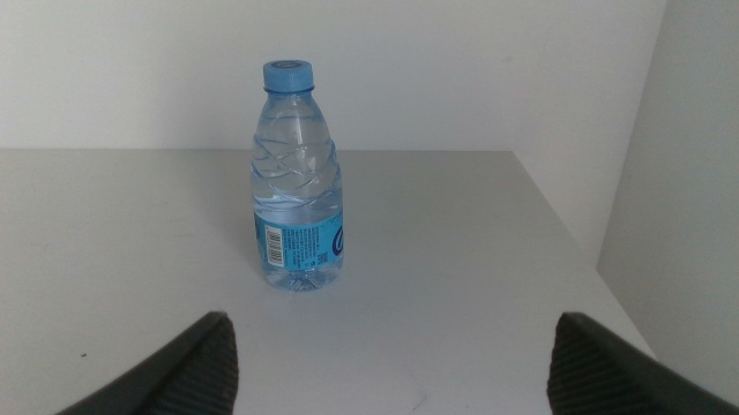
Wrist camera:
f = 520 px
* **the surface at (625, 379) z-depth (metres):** 0.088
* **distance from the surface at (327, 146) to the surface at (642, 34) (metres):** 0.457
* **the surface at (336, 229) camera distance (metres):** 0.384
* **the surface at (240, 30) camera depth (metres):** 0.587
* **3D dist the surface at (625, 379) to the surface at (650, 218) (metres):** 0.631
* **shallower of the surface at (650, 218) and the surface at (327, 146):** surface at (327, 146)
